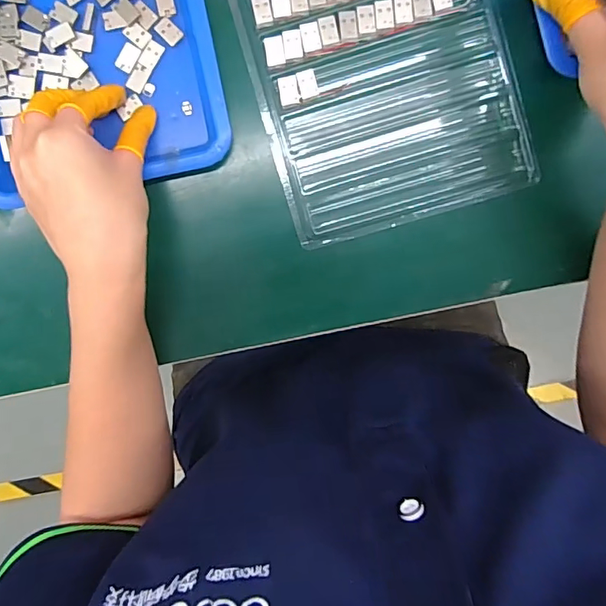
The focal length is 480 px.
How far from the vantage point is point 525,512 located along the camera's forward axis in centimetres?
22.5

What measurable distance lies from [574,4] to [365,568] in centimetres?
31.2

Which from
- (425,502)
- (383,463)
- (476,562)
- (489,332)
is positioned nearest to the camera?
(476,562)

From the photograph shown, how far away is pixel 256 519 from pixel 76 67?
289 mm

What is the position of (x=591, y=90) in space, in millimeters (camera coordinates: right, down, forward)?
(158, -121, 282)

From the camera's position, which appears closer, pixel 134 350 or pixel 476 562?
pixel 476 562

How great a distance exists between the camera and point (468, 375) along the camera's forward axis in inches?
14.76

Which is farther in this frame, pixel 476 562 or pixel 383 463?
pixel 383 463

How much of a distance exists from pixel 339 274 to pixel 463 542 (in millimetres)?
180

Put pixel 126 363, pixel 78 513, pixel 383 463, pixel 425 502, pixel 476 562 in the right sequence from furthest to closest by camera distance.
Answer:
pixel 78 513 > pixel 126 363 > pixel 383 463 > pixel 425 502 > pixel 476 562

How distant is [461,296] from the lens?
1.179 ft

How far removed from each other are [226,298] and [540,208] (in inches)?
9.30

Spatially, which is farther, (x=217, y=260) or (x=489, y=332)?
(x=489, y=332)

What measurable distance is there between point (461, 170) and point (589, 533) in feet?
0.70

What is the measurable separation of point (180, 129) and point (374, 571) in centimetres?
26.7

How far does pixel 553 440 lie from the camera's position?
0.27m

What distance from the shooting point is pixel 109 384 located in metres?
0.29

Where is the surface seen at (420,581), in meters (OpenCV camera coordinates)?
(0.039, 0.097, 0.198)

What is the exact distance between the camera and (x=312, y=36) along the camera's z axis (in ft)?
0.99

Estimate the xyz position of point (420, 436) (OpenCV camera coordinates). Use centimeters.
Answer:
(5.7, 6.6, 27.5)

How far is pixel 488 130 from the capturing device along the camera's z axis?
0.33 m

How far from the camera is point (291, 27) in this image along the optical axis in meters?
0.30

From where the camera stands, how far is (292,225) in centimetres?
33.6
